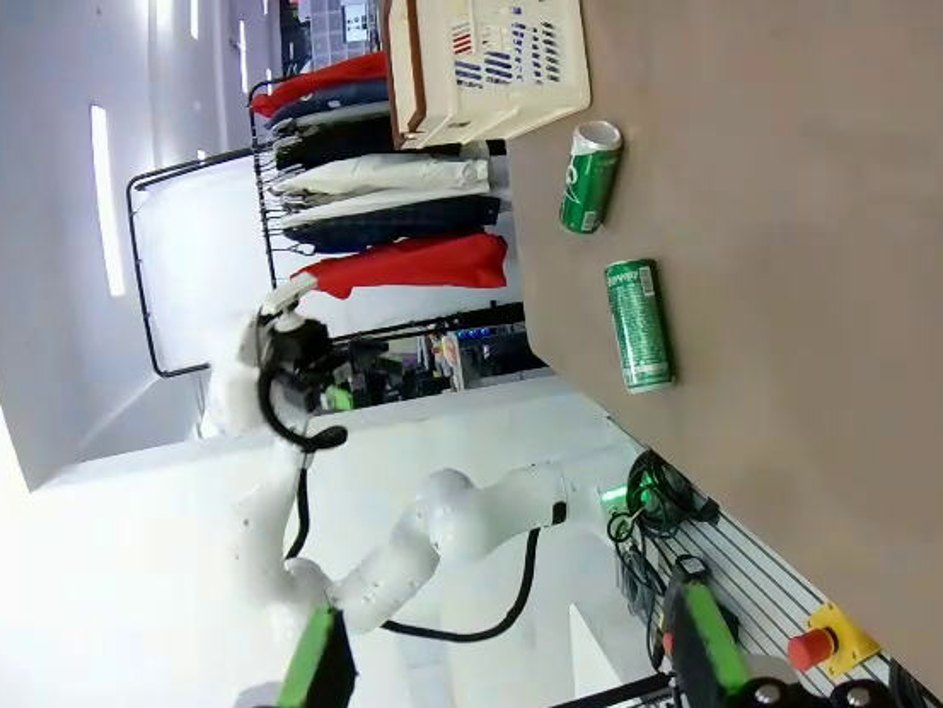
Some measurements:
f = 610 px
Range to the basket at (491,60)? 0.615 m.
What gripper opening do I need for the can at (589,176)? 0.053 m.
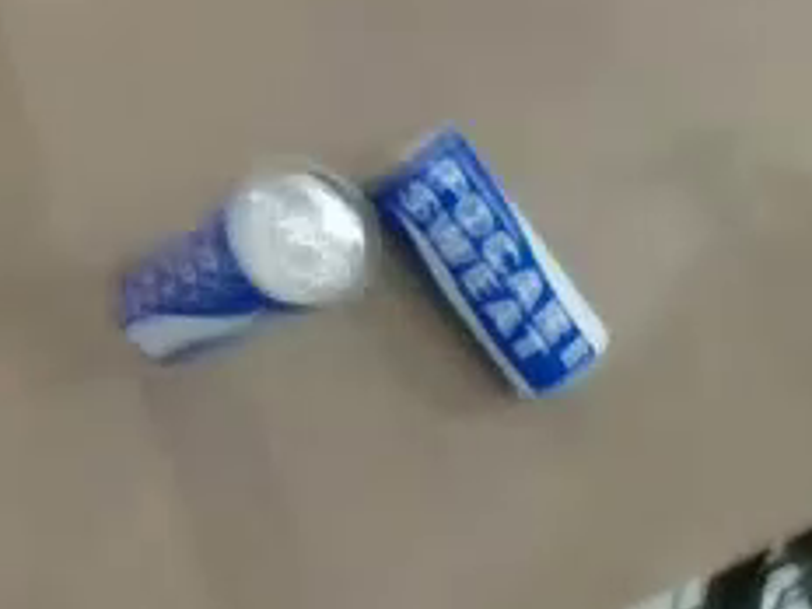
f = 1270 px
Range to the upright can at (250,253)? 0.419 m.
What gripper opening do I need for the upright can at (250,253)? 0.041 m.
